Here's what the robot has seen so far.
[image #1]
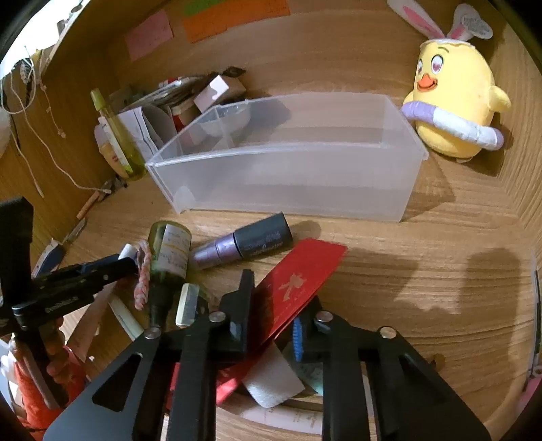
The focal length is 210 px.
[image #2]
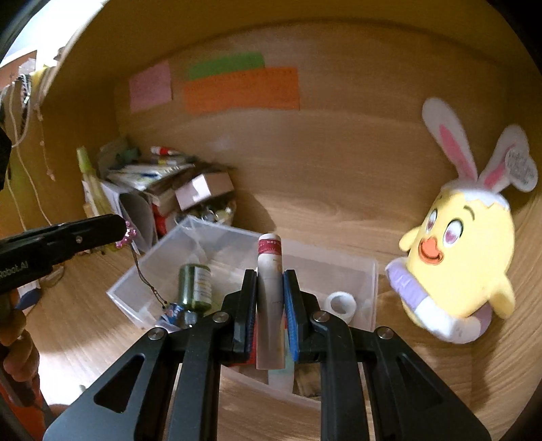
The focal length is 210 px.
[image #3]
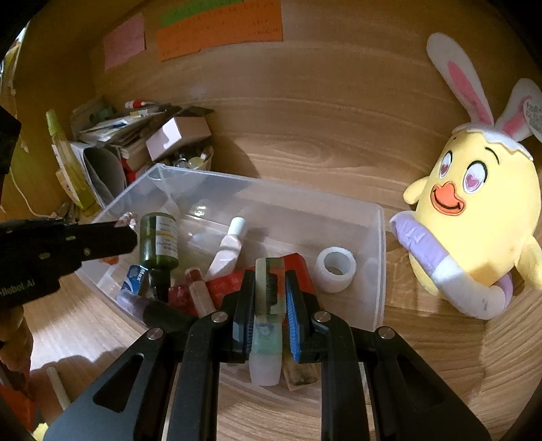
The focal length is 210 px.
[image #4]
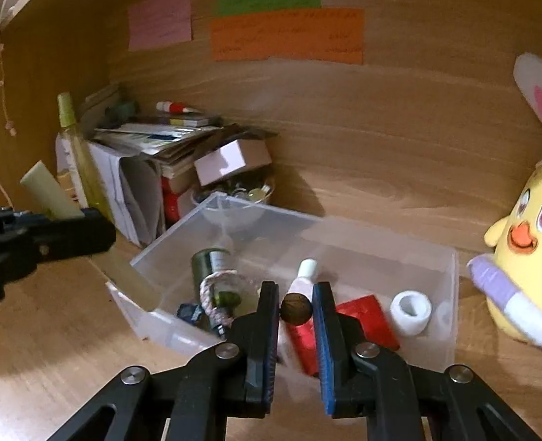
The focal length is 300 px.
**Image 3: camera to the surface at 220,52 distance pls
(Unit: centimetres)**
approx. 20.4 centimeters

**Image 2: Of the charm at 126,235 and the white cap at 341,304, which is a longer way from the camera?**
the white cap

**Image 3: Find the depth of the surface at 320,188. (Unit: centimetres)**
approx. 29.8 centimeters

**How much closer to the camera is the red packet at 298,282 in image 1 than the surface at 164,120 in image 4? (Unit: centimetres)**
30.1 centimeters

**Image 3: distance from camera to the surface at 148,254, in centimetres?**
approx. 17.2 centimeters

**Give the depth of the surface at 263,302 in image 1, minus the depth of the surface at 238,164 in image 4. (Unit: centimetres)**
-25.2 centimeters

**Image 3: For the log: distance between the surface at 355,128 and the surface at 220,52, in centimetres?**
approx. 20.4 centimeters

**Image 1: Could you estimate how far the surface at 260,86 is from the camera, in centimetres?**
approx. 33.6 centimeters

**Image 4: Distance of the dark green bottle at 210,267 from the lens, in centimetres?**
approx. 27.1 centimeters

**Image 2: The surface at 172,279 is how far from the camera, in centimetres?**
approx. 26.2 centimeters

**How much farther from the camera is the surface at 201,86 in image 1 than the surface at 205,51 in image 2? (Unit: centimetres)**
4.7 centimeters

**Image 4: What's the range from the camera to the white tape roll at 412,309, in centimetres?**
approx. 25.1 centimeters

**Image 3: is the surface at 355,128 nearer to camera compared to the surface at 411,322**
no

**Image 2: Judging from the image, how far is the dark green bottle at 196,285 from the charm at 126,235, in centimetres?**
approx. 11.5 centimeters

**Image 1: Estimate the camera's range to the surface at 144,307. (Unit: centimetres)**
approx. 16.4 centimeters

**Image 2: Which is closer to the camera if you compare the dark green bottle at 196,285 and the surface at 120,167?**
the dark green bottle at 196,285

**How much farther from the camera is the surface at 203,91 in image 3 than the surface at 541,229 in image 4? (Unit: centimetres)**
7.9 centimeters

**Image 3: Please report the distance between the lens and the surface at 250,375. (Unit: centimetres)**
approx. 13.5 centimeters

